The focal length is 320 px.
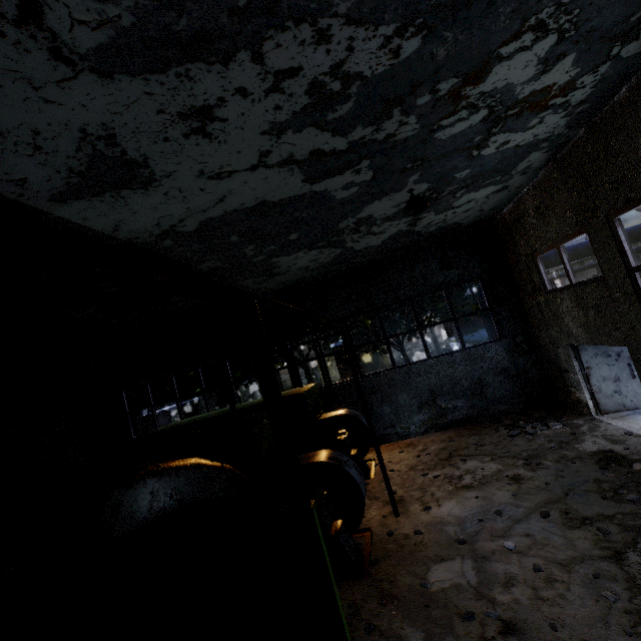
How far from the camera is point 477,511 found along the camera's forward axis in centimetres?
658

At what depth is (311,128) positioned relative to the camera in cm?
431

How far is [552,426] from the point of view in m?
9.38

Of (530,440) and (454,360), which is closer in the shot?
(530,440)

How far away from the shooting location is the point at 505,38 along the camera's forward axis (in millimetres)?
3750

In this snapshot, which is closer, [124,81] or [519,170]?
[124,81]

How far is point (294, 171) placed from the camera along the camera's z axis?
5180 millimetres

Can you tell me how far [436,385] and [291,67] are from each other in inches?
433

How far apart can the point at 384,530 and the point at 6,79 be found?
869 centimetres

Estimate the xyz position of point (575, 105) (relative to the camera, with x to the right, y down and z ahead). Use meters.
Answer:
(4.49, -3.78, 5.64)

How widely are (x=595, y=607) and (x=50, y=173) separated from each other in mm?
8508

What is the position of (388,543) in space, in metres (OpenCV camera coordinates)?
(1.35, 4.44, 6.38)

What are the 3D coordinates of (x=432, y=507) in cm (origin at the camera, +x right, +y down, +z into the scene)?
(250, 418, 718)

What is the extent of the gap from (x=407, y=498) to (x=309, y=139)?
8.01m

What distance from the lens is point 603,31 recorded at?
4086mm

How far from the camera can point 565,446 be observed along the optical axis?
816 cm

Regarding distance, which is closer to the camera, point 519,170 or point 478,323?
point 519,170

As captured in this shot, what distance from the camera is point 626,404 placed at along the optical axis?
9.09 meters

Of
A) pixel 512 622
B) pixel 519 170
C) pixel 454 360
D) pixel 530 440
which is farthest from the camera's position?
pixel 454 360

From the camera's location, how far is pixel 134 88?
307cm

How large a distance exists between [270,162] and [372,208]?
3.41m

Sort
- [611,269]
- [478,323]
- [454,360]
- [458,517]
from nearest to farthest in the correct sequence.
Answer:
[458,517], [611,269], [454,360], [478,323]

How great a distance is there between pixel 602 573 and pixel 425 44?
281 inches
